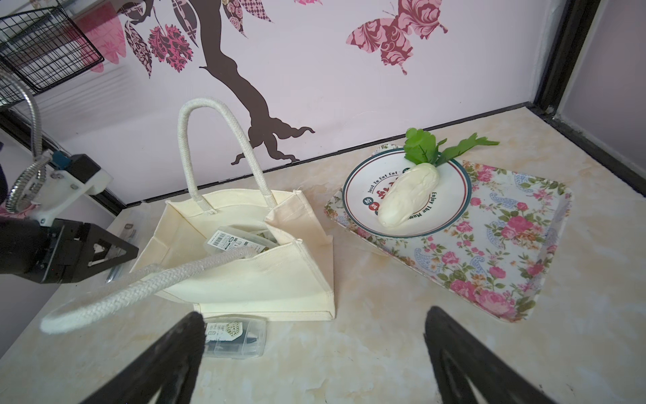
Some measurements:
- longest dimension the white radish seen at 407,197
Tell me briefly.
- 12.4 cm or so.
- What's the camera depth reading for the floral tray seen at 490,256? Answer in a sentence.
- It's 29.3 cm away.
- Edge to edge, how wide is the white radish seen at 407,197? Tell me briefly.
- Roughly 5.7 cm.
